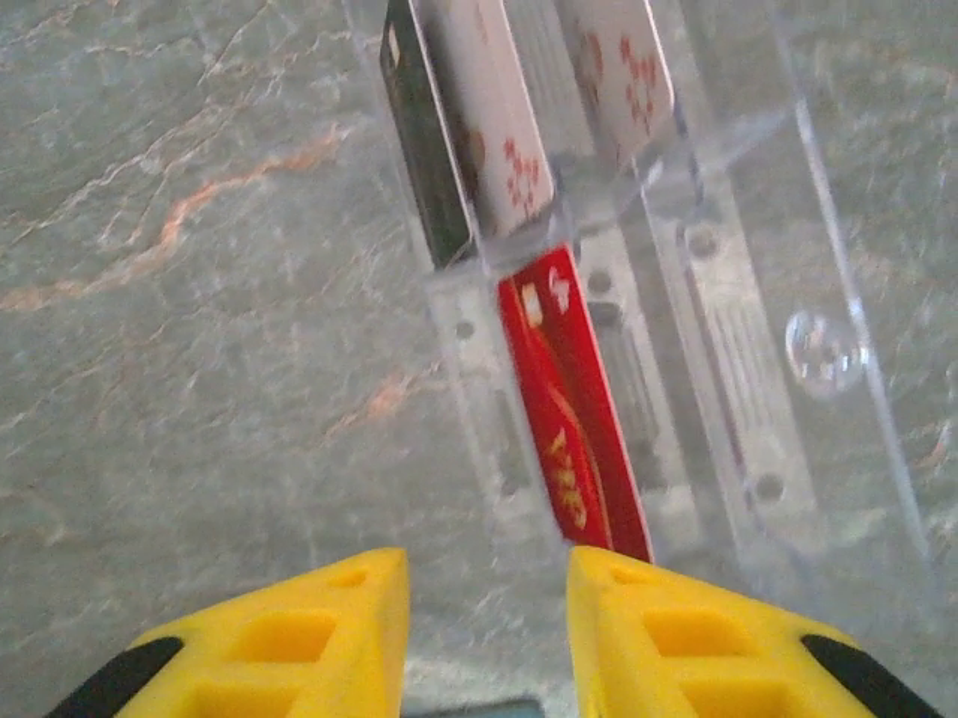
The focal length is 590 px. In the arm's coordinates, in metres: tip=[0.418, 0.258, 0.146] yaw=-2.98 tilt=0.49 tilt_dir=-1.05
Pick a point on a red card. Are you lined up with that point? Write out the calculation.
Red card: pixel (563, 385)
Spot straight below the gripper: (540, 465)
Gap right in the picture ≈ 0.008 m
Gap up in the picture ≈ 0.027 m
Picture right, in the arm's axes = (cos(yaw), sin(yaw)) = (cos(-2.98), sin(-2.98)) = (-0.987, -0.161)
Picture up, in the arm's axes = (-sin(yaw), cos(yaw)) = (0.161, -0.987)
Move = gap right * picture right + gap up * picture up = 0.008 * (-0.987, -0.161) + 0.027 * (0.161, -0.987) = (-0.004, -0.028) m
Goal = tip + move = (0.418, 0.258) + (-0.004, -0.028) = (0.414, 0.230) m
Distance to move = sqrt((-0.004)^2 + (-0.028)^2) = 0.028 m
Lined up (within 0.02 m)? 0.028 >= 0.02, so no
